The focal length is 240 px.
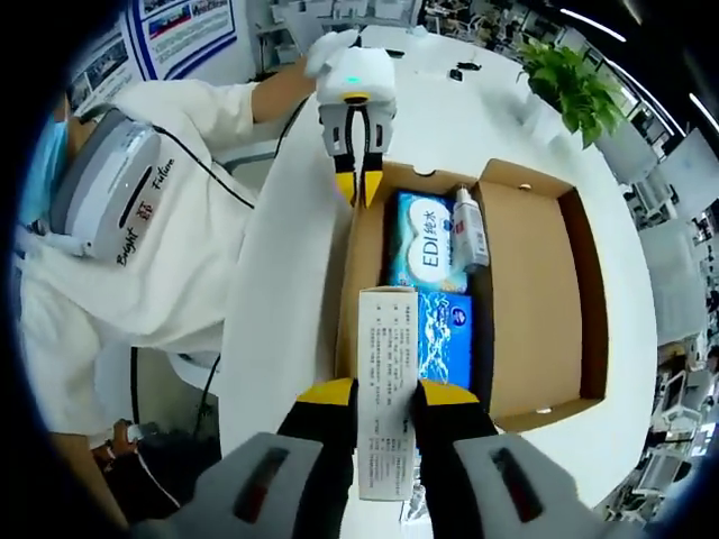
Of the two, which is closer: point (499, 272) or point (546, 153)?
point (499, 272)

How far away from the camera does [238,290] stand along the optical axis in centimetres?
29.1

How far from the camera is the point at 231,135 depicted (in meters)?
0.330

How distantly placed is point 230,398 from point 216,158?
22.26 inches

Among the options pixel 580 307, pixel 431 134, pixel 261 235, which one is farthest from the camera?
pixel 431 134

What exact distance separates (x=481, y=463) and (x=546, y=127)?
30.60 inches

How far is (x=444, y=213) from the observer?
0.944 feet

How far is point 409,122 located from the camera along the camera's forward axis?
44.1 cm

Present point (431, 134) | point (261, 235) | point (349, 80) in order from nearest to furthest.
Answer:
point (349, 80) < point (261, 235) < point (431, 134)

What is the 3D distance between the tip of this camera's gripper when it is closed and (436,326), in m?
0.122

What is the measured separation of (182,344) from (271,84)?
45.4cm

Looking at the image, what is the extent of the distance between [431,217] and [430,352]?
15.9 centimetres

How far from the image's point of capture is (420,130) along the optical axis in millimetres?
435

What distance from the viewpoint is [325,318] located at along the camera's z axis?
0.963 ft

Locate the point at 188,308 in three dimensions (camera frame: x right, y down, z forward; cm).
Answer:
(-28.2, 5.1, 26.3)

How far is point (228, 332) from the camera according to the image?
27.0cm

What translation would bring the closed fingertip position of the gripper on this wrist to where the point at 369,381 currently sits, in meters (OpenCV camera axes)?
(-0.016, -0.007, -0.029)

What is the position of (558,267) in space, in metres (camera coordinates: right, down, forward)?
(0.228, -0.007, 0.236)

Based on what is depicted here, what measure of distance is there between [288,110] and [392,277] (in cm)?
36.8

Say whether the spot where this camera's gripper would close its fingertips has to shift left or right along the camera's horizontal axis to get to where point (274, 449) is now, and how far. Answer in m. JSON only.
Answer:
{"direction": "left", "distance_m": 0.041}

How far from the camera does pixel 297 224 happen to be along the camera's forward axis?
0.333 m

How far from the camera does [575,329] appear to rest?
0.696 ft

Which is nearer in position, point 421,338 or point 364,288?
point 421,338

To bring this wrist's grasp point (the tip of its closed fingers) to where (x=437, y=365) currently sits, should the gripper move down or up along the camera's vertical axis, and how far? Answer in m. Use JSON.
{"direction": "down", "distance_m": 0.040}

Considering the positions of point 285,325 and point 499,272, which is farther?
point 285,325

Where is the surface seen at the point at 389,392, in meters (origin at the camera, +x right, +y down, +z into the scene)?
(0.005, 0.053, 0.096)

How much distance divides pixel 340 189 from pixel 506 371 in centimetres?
26.7
